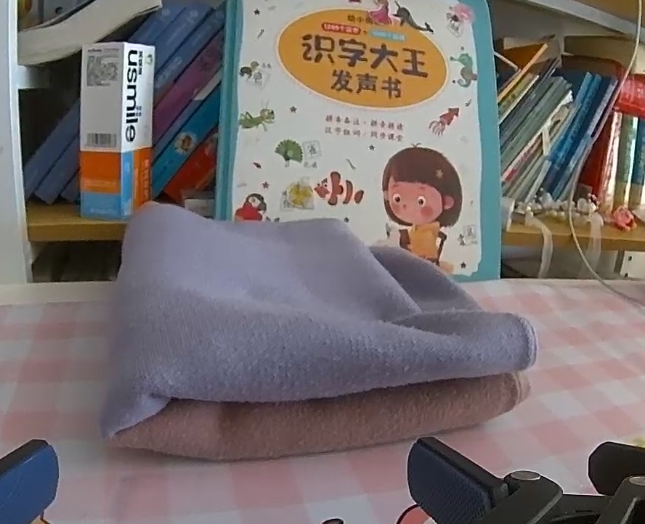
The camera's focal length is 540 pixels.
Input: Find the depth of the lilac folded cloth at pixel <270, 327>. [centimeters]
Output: The depth is 20.7 centimeters.
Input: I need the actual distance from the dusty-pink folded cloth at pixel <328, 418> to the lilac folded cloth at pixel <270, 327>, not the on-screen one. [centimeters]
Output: Approximately 5.0 centimeters.
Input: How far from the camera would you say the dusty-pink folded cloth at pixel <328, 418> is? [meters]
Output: The camera is 0.224 meters from the dusty-pink folded cloth at pixel <328, 418>.
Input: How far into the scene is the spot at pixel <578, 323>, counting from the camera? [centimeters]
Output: About 41.0 centimeters from the camera.
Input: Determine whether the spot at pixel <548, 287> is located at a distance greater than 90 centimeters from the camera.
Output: no
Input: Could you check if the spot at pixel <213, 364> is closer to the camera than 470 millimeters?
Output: yes
